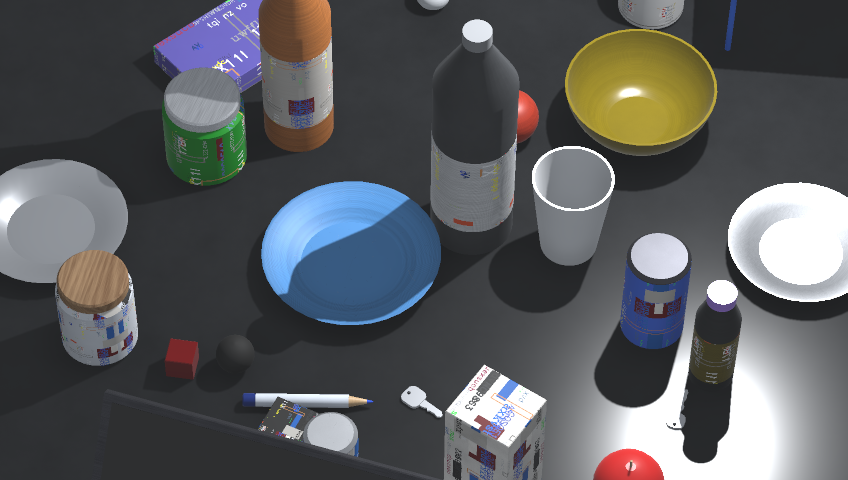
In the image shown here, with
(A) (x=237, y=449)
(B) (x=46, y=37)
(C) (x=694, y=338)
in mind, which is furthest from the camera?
(B) (x=46, y=37)

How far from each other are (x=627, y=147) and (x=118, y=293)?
57.8 cm

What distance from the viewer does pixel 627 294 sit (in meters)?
3.11

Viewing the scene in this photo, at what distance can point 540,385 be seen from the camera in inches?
123.28

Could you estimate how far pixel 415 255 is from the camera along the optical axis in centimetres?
321.8

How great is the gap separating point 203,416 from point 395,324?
0.35m

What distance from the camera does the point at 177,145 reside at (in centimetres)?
323.8

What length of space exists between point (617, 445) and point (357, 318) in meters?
0.30

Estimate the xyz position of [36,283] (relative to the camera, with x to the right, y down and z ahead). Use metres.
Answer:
(-0.408, 0.046, 3.205)

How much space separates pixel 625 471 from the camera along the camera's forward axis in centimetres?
299.1

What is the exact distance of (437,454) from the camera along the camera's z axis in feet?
10.10

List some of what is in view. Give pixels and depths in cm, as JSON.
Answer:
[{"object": "bottle", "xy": [474, 144], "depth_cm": 308.3}, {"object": "plate", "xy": [793, 241], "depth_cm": 324.1}]

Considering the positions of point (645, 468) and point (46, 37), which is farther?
point (46, 37)

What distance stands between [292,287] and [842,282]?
577 mm

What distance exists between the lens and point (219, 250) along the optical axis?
3233 millimetres

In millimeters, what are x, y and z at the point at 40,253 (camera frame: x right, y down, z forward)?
(-406, 14, 3224)

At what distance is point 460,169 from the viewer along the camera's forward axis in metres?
3.12

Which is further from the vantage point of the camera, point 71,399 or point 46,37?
point 46,37
